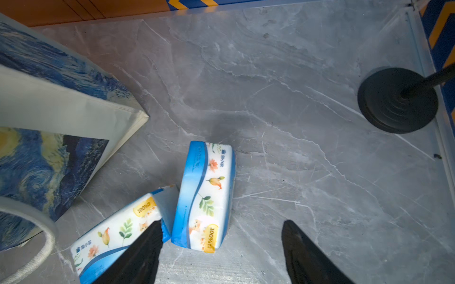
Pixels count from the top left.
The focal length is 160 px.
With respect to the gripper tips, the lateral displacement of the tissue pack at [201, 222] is 2.9cm to the left.
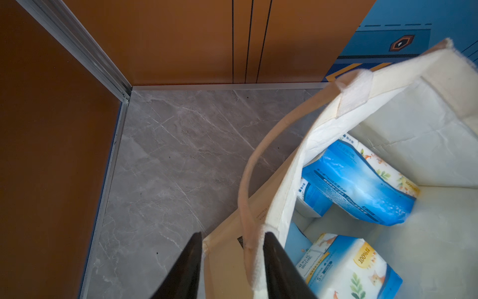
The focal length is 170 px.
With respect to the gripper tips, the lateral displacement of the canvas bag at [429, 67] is 19.7cm to the right.
